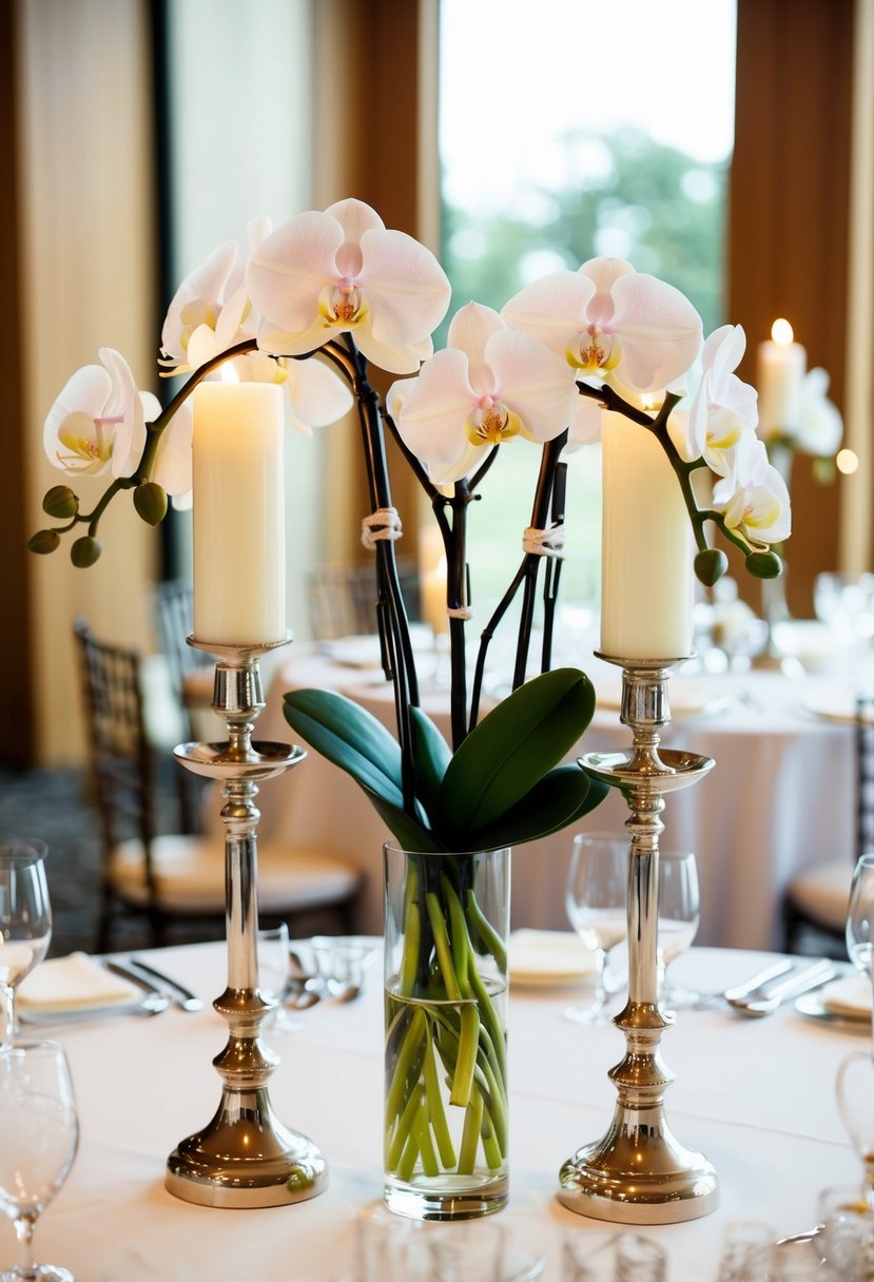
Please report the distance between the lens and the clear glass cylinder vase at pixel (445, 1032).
About 1.58 meters
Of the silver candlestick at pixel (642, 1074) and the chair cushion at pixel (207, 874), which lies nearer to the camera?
The silver candlestick
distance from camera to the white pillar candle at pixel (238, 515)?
About 1.65 meters
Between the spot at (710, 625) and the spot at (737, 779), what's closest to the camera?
The spot at (737, 779)
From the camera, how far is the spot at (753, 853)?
About 3.39 meters
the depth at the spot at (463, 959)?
About 1.58 meters
